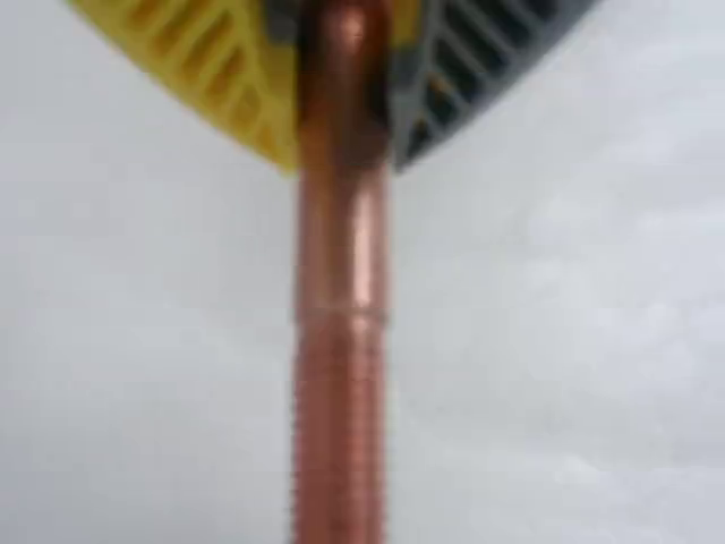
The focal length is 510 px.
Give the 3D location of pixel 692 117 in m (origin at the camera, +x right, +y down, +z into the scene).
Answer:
(0.121, -0.052, 0.183)

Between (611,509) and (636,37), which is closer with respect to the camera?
(636,37)

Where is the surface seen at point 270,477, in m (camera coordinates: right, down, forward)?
(-0.036, 0.096, 0.234)

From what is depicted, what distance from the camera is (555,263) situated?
201 millimetres

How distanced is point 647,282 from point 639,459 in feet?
0.280

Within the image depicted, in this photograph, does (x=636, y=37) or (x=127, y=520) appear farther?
(x=127, y=520)

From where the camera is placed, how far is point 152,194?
0.627 feet

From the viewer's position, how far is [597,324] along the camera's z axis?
0.689ft

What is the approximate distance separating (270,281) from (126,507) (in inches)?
5.20

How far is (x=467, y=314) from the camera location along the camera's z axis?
20.8cm

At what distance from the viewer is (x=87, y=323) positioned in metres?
0.207

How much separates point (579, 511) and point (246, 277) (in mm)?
188

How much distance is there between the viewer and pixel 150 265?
0.200 m

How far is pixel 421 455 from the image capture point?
23.0 cm

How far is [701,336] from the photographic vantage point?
0.211 metres

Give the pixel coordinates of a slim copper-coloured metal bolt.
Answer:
[341,319]

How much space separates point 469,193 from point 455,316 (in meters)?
0.051
